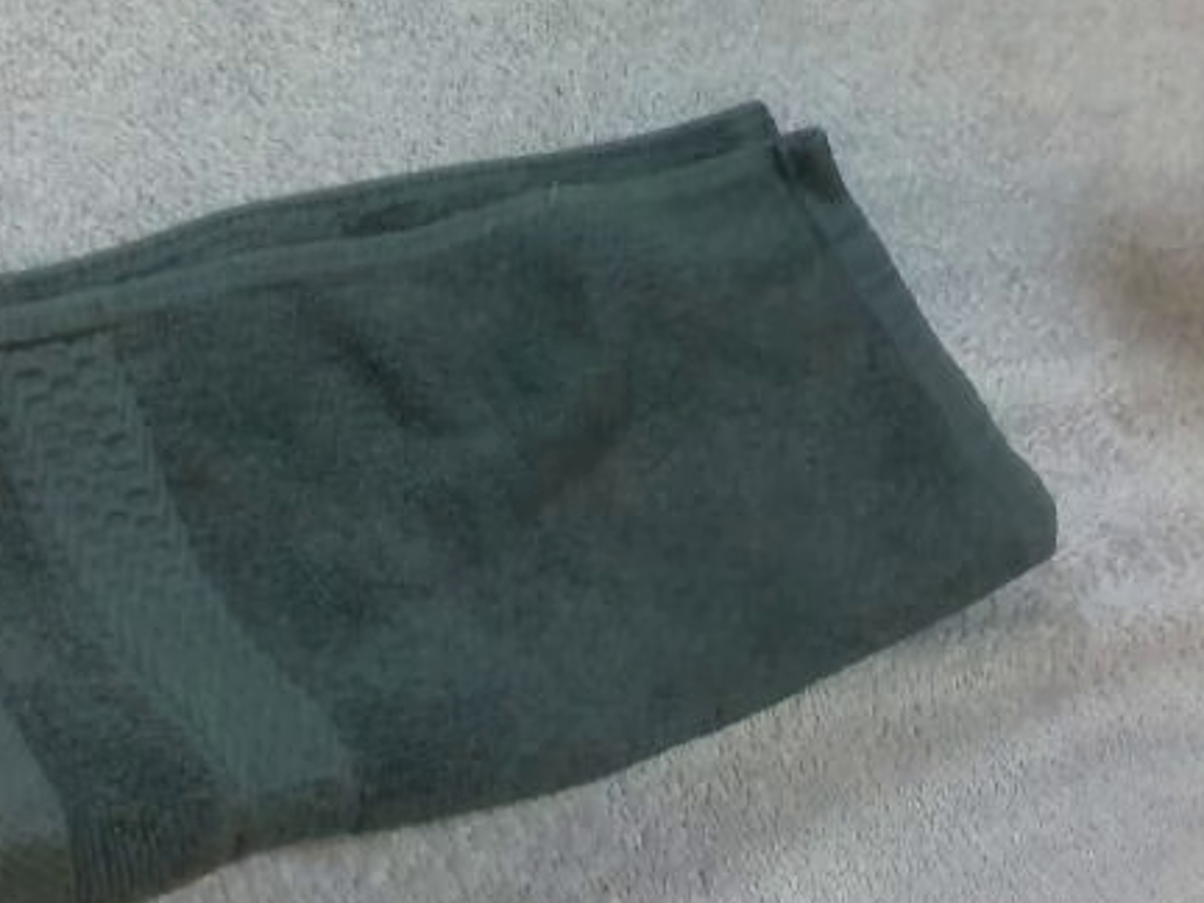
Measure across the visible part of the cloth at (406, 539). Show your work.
Real span ≈ 14.7 cm
Opposite edges: (303, 197), (487, 803)
Span in pixels = √((487 - 303)² + (803 - 197)²) = 633 px
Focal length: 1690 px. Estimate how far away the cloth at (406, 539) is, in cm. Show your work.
Depth = focal length × real span / span in pixels = 1690 × 14.7 / 633 = 39.2 cm
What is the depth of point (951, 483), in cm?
46.1
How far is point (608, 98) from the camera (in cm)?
44.8
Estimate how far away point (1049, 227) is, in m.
0.520
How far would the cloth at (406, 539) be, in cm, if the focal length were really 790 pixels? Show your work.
Depth = focal length × real span / span in pixels = 790 × 14.7 / 633 = 18.3 cm
